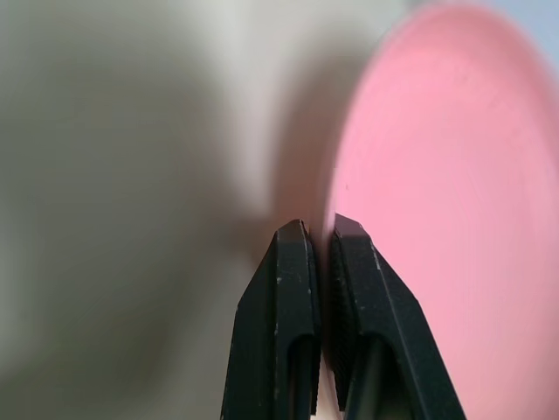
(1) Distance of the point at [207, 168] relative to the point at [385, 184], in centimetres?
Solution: ~6.6cm
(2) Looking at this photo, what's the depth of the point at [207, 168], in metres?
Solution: ~0.105m
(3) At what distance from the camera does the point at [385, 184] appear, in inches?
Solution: ~5.1in
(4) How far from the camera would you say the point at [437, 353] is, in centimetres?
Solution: ~6.0cm
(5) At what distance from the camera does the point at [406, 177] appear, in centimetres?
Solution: ~13.8cm
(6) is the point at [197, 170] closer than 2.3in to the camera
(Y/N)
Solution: N
